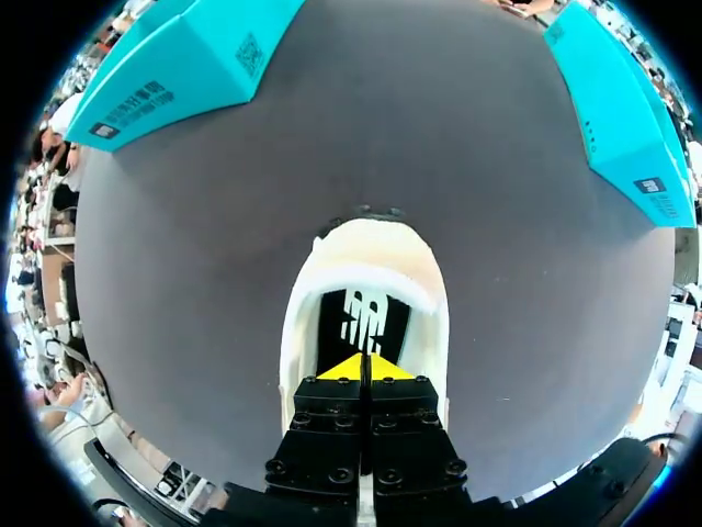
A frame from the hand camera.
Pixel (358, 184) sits 181 millimetres from the camera.
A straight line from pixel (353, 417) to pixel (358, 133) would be 201 millimetres long.
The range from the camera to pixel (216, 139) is 176 millimetres.
